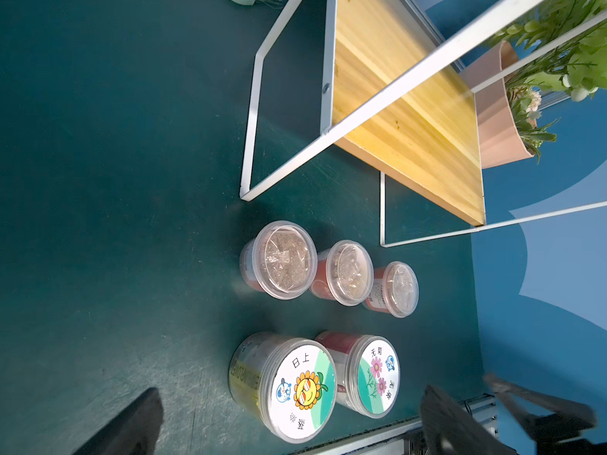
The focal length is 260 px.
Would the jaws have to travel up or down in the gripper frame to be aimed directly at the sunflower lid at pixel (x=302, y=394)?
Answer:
Down.
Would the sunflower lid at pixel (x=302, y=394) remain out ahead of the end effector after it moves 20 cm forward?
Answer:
Nope.
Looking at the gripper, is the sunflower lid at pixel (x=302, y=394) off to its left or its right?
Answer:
right
